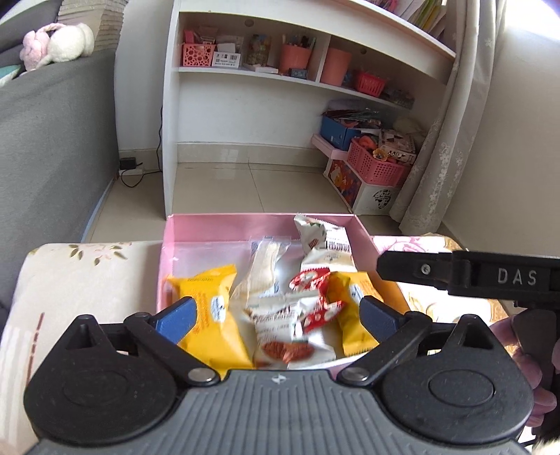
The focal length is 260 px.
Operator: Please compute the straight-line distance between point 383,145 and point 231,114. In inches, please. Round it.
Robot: 25
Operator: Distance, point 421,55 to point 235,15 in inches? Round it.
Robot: 26
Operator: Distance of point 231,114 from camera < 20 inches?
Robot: No
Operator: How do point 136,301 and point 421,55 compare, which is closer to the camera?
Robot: point 136,301
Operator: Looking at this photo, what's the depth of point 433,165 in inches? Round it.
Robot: 29
